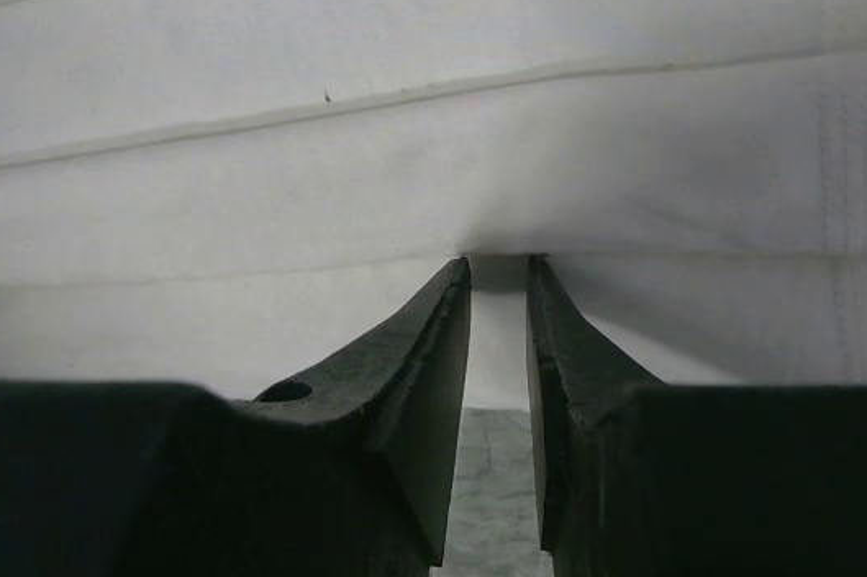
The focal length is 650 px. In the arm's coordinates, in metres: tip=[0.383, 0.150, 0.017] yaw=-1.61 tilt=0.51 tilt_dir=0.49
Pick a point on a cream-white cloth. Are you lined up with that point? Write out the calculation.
Cream-white cloth: pixel (682, 53)
Going straight down, the gripper lands at: (499, 271)
Gap right in the picture ≈ 0.036 m
Gap up in the picture ≈ 0.053 m
Picture right, in the arm's axes = (cos(yaw), sin(yaw)) = (cos(-1.61), sin(-1.61)) = (-0.039, -0.999)
Picture up, in the arm's axes = (-sin(yaw), cos(yaw)) = (0.999, -0.039)
Move = gap right × picture right + gap up × picture up = 0.036 × (-0.039, -0.999) + 0.053 × (0.999, -0.039) = (0.052, -0.038) m
New position = tip + move = (0.383, 0.150) + (0.052, -0.038) = (0.435, 0.112) m
Distance to move = √(0.052² + (-0.038)²) = 0.064 m
Lined up (within 0.02 m)? 0.064 ≥ 0.02, so no
